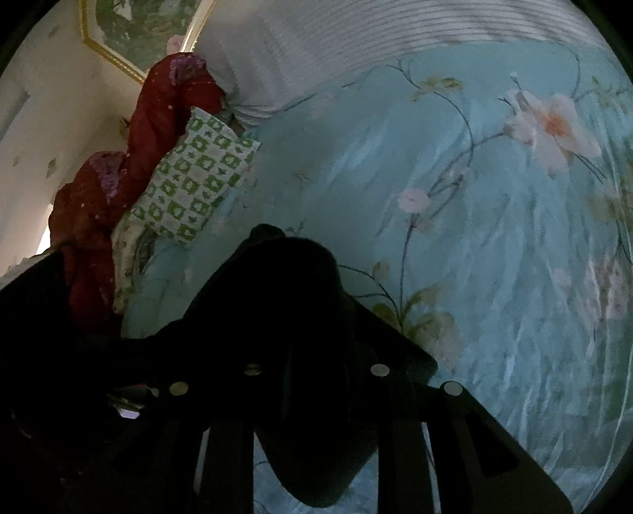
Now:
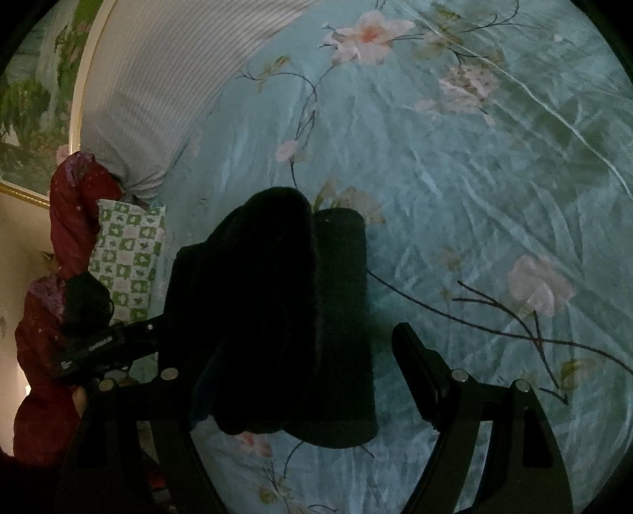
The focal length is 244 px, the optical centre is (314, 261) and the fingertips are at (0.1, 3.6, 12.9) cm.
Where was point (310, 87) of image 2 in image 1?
[469, 142]
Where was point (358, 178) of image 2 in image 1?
[463, 312]
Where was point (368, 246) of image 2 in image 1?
[429, 381]
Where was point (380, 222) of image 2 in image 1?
[451, 369]
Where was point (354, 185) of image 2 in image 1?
[455, 315]
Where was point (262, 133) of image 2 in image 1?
[396, 154]
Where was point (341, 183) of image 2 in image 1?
[446, 301]
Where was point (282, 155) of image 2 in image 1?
[407, 203]
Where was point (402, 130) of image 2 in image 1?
[528, 292]
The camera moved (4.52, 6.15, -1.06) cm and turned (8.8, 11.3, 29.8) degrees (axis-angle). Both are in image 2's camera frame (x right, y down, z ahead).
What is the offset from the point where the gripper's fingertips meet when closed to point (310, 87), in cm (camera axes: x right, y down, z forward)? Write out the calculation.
In image 1: (469, 142)
Lens distortion: large, but it has little effect on this depth
Corrected for the turn = (469, 142) rotated by (-8.8, -11.3, -29.8) degrees = (345, 150)
Parallax in y = 150 - 87 = 63 px
Pixels from centre = 150 - 261 = -111 px
Depth = (focal length * move down - pixels from centre * move ahead) / parallax = (244 * 6.15 - (-111) * (-1.06)) / 63 = (1500.6 - 117.66) / 63 = 1382.94 / 63 = 22.0 cm
Right of the camera: about -0.4 cm
Down from the camera: about -19.2 cm
From the fingertips = (right, down, depth) - fingertips = (-0.4, -19.2, 22.0) - (0.1, 3.6, 12.9) = (-0.5, -22.8, 9.1) cm
Would the fingertips close on that exact spot? no
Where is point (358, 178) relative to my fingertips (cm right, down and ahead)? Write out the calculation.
In image 1: (463, 312)
Lens distortion: large, but it has little effect on this depth
Corrected for the turn = (463, 312) rotated by (-8.8, -11.3, -29.8) degrees = (421, 280)
Parallax in y = 280 - 178 = 102 px
Pixels from centre = 280 - 261 = 19 px
Depth = (focal length * move down - pixels from centre * move ahead) / parallax = (244 * 6.15 - 19 * (-1.06)) / 102 = (1500.6 - (-20.14)) / 102 = 1520.74 / 102 = 14.9 cm
Right of the camera: about 2.8 cm
Down from the camera: about -5.3 cm
From the fingertips = (right, down, depth) - fingertips = (2.8, -5.3, 14.9) - (0.1, 3.6, 12.9) = (2.7, -8.9, 2.0) cm
Would the fingertips close on that exact spot? no
